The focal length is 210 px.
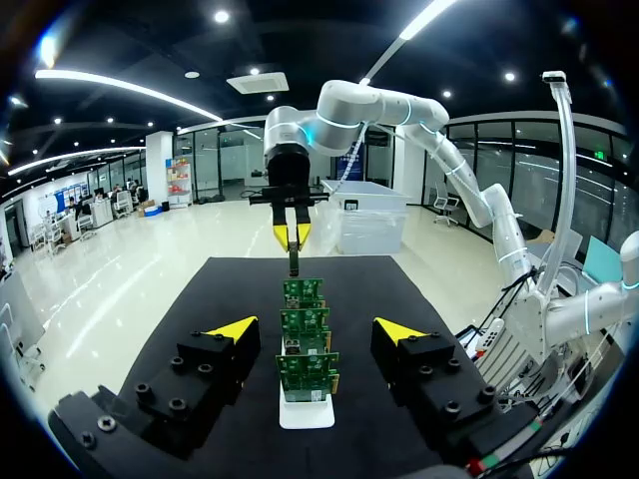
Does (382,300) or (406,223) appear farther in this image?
(406,223)

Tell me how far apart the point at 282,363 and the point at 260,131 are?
604.4cm

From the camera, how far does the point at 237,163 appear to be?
5231mm

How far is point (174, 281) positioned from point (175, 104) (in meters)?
3.85

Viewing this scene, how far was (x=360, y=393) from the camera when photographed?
27.6cm

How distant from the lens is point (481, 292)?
1.85 metres

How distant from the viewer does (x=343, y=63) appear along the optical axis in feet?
7.58

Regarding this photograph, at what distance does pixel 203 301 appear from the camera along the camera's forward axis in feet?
1.57

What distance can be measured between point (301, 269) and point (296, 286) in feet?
1.13

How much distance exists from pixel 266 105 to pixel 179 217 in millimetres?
3470

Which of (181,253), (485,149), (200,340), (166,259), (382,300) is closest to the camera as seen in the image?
(200,340)

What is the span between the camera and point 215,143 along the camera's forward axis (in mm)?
4944

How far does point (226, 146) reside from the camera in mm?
5033

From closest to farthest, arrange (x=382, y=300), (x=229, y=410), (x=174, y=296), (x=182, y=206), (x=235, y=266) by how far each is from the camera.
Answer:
(x=229, y=410)
(x=382, y=300)
(x=235, y=266)
(x=174, y=296)
(x=182, y=206)

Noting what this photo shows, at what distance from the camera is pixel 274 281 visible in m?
0.60

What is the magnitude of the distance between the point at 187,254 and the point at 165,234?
137.9 cm

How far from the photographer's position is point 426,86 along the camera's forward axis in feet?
8.37

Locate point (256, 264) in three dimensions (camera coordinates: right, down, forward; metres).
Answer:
(-0.222, 0.074, 0.689)

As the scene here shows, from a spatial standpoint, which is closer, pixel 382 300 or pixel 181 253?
pixel 382 300

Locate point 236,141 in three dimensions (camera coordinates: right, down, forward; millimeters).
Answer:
(-2384, -2850, 5038)

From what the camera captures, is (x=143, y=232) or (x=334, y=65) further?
(x=143, y=232)

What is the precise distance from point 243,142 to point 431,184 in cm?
530.1

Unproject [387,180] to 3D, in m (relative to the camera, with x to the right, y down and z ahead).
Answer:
(1.832, -1.741, 5.426)
